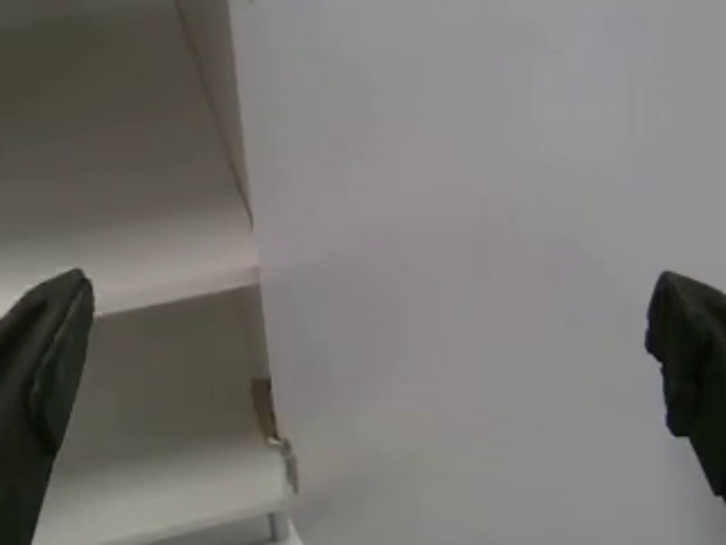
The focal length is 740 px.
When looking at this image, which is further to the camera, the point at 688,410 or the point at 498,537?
the point at 498,537

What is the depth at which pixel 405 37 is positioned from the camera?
215 millimetres

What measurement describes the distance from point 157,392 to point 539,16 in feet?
2.088

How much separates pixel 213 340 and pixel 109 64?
28.8cm

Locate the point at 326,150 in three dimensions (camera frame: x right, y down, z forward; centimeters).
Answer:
(-1.5, -4.9, 30.2)

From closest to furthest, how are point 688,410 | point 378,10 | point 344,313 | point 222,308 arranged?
point 688,410 < point 378,10 < point 344,313 < point 222,308

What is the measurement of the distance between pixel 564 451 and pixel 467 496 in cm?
8.2

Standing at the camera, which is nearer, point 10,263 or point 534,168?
point 534,168

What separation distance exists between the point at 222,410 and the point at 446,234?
20.87 inches

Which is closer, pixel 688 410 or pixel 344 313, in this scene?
pixel 688 410

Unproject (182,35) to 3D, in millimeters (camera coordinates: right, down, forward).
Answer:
(-175, -227, 710)

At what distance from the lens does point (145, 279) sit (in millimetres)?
476

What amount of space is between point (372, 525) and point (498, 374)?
226 millimetres

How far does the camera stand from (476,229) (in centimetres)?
21.2

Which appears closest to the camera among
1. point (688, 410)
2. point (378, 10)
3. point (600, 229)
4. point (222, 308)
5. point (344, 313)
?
point (688, 410)

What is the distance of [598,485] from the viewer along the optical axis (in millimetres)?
192

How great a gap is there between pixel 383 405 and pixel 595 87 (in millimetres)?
208

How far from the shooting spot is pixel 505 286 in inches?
8.10

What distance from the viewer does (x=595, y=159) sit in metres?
0.158

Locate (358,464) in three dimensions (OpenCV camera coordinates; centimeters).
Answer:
(-0.3, 10.6, 40.0)

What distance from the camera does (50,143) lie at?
0.584 metres

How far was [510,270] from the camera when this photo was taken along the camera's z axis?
0.201m

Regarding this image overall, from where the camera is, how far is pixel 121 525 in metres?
0.632
